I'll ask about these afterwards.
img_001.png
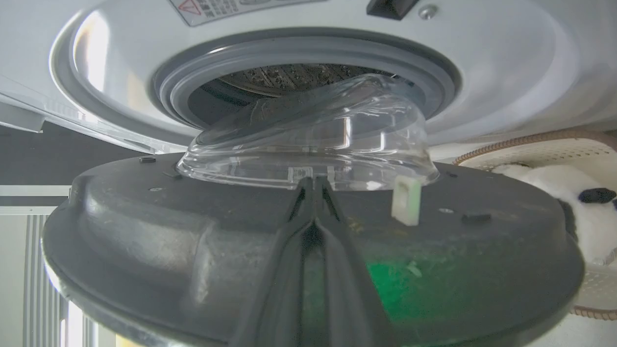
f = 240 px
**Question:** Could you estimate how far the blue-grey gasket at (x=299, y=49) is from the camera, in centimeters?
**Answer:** 14.4 cm

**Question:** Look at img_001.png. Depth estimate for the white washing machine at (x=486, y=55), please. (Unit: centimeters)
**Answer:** 14.8 cm

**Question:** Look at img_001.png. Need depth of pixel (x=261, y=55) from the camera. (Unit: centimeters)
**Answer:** 14.8 cm

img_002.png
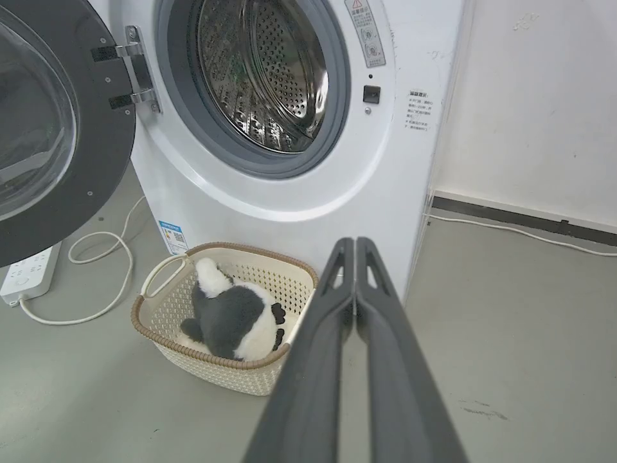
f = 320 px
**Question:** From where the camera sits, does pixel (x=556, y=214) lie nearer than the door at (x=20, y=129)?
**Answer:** No

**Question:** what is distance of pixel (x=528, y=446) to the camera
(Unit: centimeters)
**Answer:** 47.1 cm

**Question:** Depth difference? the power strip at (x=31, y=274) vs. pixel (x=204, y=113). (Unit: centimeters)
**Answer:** 23.9 cm

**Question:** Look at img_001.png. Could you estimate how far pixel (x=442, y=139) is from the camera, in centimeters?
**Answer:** 37.8 cm

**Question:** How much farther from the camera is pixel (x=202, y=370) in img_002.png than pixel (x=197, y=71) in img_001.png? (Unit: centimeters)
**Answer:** 37.6 cm

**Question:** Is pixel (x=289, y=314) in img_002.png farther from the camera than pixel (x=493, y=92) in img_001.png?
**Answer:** Yes

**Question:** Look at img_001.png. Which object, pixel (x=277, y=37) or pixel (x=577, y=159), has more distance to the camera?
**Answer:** Pixel (x=577, y=159)

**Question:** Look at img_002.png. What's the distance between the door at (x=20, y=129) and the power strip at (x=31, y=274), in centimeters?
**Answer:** 53.0 cm

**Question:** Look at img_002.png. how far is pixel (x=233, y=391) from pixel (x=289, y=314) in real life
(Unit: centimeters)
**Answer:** 16.9 cm

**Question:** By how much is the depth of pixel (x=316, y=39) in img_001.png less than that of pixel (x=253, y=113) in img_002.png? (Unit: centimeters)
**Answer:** 60.6 cm

